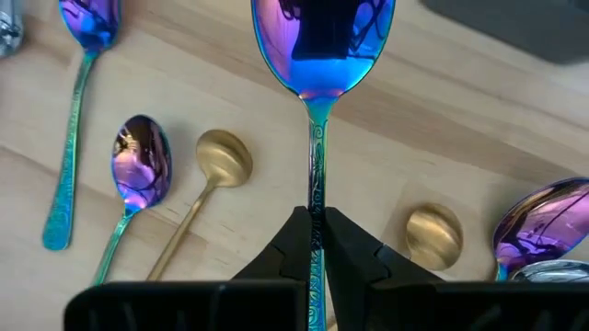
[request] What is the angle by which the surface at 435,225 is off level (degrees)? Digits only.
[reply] 7
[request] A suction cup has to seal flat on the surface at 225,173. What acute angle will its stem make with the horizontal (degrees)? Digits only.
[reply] 56
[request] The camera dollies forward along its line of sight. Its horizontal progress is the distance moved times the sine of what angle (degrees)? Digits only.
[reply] 4
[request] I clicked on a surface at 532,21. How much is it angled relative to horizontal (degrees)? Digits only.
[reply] 1
